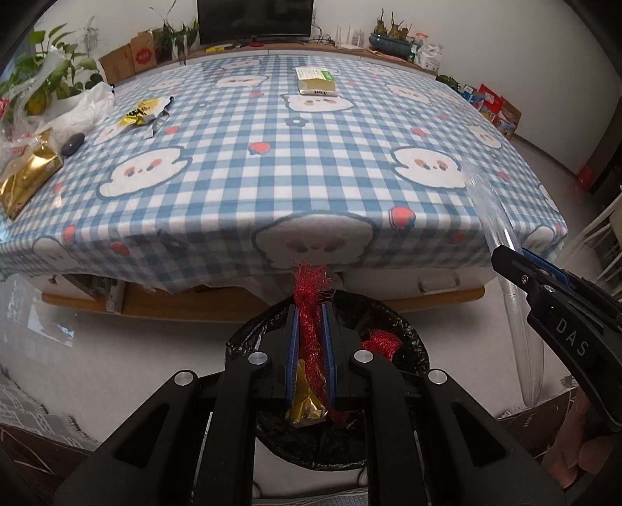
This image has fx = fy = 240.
What distance separates point (x=467, y=132) from point (x=463, y=329) in mm? Digits only.
575

What's the depth of point (x=236, y=209) in this frame in mm? Digits only.
182

Depth check: which is nearer the camera, point (x=251, y=247) or point (x=379, y=322)?
point (x=251, y=247)

please estimate depth for point (x=428, y=284)
Report lengths in mm. Digits only.
407

Checking: how far is point (x=379, y=322) from point (x=251, y=247) in mm? Digits only.
262

Depth to point (x=467, y=132), please. Report lengths in mm. Digits only.
326

Report the depth value at point (x=197, y=100). Report lengths in mm. Digits only.
299

